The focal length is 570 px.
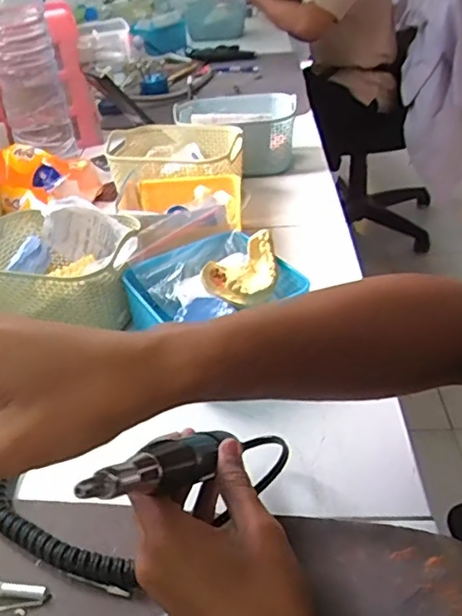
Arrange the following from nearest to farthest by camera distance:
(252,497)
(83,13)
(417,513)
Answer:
(252,497)
(417,513)
(83,13)

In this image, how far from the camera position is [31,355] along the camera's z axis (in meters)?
0.222

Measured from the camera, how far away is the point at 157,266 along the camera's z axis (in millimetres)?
530

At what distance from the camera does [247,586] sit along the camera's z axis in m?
0.276

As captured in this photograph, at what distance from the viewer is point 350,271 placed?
2.060ft

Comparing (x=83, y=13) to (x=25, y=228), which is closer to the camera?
(x=25, y=228)

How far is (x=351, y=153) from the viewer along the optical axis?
188.9 centimetres

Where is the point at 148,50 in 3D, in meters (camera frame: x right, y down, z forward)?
(-0.206, -0.637, 1.409)

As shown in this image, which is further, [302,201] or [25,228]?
[302,201]

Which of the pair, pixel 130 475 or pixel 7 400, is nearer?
pixel 7 400

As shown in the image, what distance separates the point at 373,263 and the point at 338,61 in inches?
27.74

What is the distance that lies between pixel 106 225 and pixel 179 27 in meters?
1.122

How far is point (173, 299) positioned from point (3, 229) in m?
0.211

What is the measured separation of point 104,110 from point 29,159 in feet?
1.220

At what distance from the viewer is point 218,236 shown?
55.4 centimetres

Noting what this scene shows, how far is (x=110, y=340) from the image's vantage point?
24.2 cm

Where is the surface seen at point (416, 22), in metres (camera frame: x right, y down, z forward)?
(0.584, -0.901, 1.840)

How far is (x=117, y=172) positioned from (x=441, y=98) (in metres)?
1.537

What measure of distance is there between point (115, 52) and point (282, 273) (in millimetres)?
618

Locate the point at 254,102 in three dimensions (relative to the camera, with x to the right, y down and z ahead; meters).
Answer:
(0.035, -0.316, 0.884)

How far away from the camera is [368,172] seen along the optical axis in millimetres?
1988

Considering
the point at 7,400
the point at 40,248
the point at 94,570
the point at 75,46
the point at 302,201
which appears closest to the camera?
the point at 7,400

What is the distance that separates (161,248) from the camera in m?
0.551
